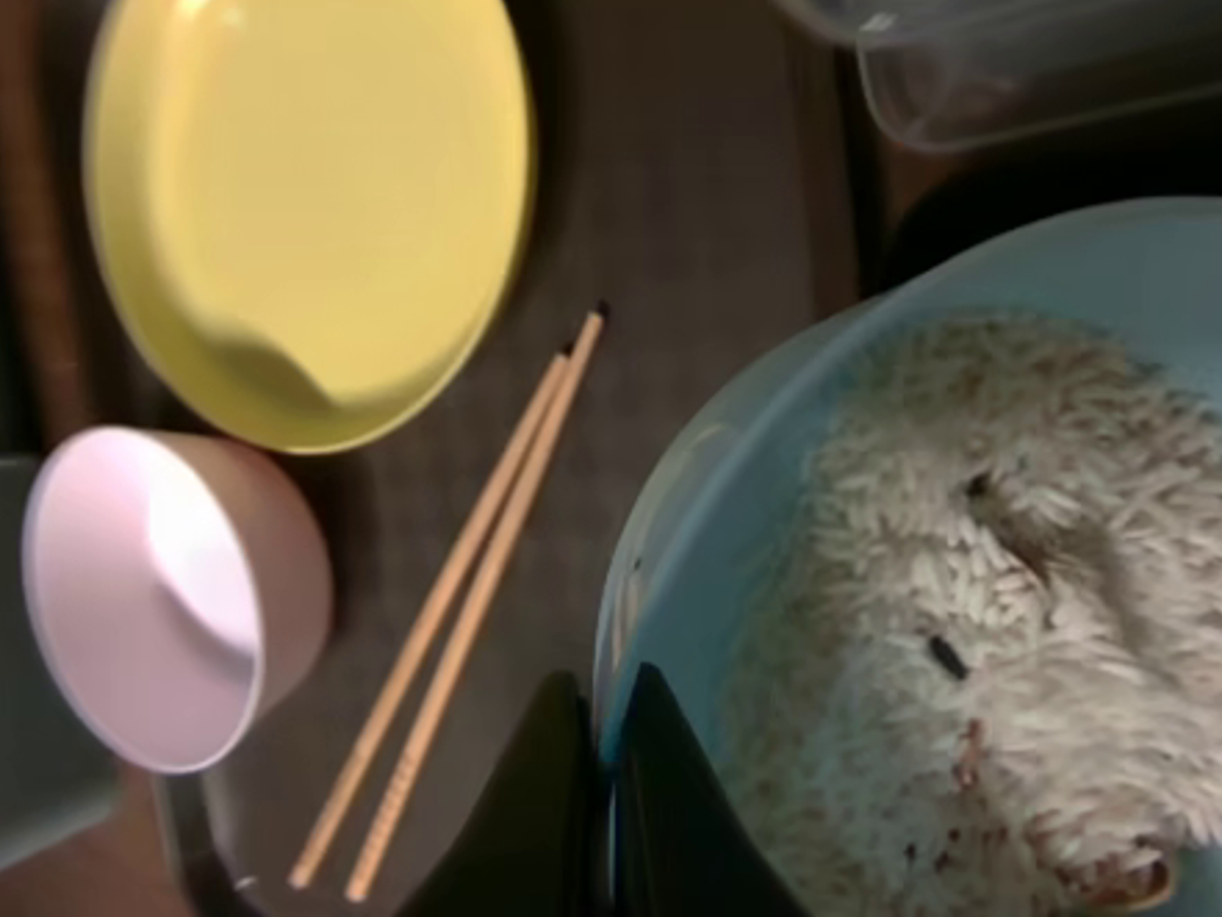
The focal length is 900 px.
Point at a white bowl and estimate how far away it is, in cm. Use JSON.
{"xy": [170, 544], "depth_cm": 35.2}
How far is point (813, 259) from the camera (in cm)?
23.2
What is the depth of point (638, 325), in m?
0.258
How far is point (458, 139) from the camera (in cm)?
27.1
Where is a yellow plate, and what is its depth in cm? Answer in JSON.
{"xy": [306, 126], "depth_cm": 29.9}
